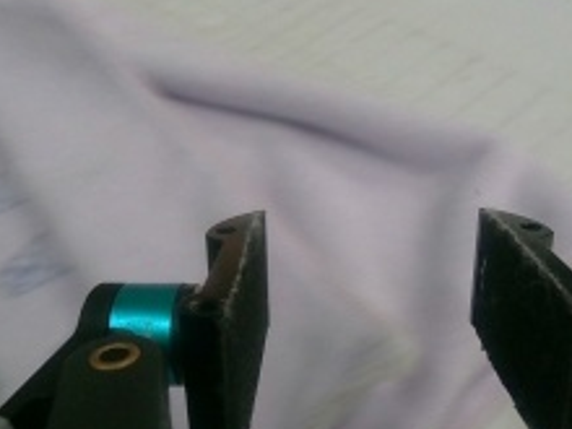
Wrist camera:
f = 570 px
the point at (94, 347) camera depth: 0.071 metres.
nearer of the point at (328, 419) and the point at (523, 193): The point at (328, 419).
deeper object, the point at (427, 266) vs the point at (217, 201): The point at (217, 201).
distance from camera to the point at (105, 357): 0.070 metres.
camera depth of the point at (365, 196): 0.223 metres.
